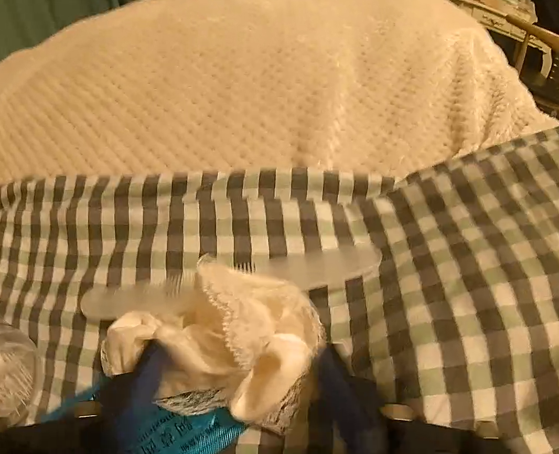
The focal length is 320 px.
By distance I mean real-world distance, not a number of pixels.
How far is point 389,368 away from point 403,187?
0.104 m

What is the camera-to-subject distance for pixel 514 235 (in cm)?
11.8

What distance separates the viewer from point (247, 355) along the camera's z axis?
0.103 meters

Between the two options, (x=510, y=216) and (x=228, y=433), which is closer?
(x=228, y=433)

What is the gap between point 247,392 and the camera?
10.2 centimetres

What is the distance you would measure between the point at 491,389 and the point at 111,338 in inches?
6.07

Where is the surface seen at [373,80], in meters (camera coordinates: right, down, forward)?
(0.081, -0.124, 0.245)

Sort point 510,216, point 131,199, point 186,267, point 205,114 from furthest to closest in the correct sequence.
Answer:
point 205,114 > point 131,199 > point 186,267 > point 510,216

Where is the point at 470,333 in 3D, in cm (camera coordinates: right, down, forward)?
(7.2, 3.7, 10.1)

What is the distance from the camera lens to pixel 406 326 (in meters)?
0.115

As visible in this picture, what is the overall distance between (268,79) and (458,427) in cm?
24.8

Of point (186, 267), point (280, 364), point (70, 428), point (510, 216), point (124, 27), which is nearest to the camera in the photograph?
point (70, 428)

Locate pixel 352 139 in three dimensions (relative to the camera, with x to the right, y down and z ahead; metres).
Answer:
(0.051, -0.061, 0.216)

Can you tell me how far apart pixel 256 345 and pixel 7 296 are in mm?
177

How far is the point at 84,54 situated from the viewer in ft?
0.827

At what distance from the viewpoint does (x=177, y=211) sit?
181 millimetres

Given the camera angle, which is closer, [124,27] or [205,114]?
[205,114]

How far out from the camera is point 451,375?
92 millimetres

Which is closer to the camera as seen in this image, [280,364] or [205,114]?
[280,364]

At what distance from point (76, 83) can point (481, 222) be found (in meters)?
0.326

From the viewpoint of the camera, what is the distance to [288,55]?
0.249 metres

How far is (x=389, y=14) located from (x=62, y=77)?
13.83 inches

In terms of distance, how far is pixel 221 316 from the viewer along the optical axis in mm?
109
